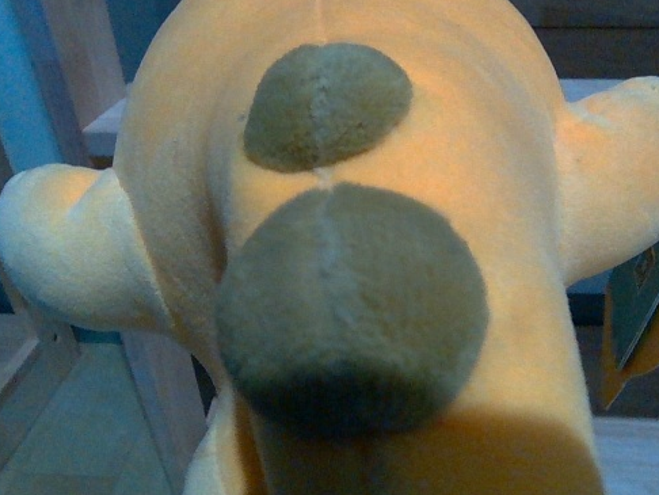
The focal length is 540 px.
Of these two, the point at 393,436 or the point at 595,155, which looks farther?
the point at 595,155

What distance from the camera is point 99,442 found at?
0.74 meters

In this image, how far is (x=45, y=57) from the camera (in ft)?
0.97

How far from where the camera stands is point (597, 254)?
0.12 meters

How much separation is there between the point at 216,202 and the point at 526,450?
5.6cm

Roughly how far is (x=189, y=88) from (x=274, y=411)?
6.9cm

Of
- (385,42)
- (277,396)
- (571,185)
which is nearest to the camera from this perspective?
(277,396)

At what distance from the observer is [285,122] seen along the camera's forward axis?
6.3 cm

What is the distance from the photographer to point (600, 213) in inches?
4.52

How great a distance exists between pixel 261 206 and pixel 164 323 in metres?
0.07

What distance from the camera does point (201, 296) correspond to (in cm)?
10.7

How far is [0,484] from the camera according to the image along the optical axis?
0.69 meters

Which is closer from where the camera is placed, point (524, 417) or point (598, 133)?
point (524, 417)

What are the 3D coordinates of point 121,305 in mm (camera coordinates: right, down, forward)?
(-45, 13, 118)

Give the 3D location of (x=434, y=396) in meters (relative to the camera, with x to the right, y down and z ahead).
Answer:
(0.010, 0.015, 0.053)

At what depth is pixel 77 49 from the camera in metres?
0.31

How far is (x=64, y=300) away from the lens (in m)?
0.12

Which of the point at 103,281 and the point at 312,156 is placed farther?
the point at 103,281

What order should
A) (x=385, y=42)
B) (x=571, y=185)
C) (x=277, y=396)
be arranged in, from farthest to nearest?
(x=571, y=185)
(x=385, y=42)
(x=277, y=396)

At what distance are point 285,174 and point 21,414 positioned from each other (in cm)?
84.0

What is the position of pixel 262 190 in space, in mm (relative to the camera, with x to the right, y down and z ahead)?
(-8, -7, 65)
